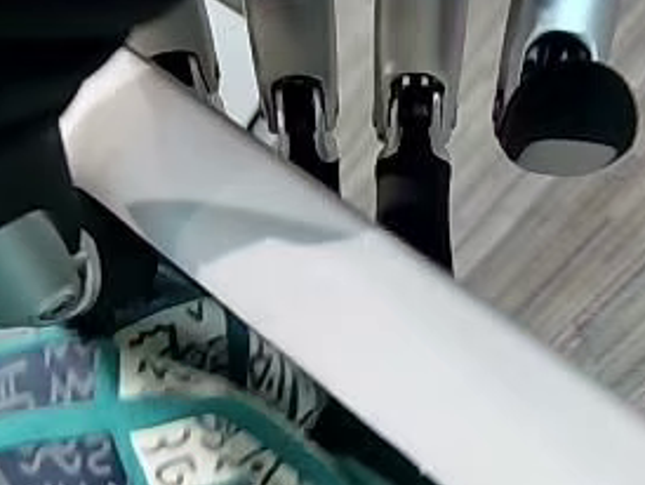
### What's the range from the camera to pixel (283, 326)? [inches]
4.1

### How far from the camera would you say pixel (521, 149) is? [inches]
4.8

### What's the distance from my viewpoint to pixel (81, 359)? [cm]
11.6

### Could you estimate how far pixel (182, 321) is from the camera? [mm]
110

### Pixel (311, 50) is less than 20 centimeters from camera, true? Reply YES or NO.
YES.

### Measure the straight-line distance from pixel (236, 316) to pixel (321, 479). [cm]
3.3

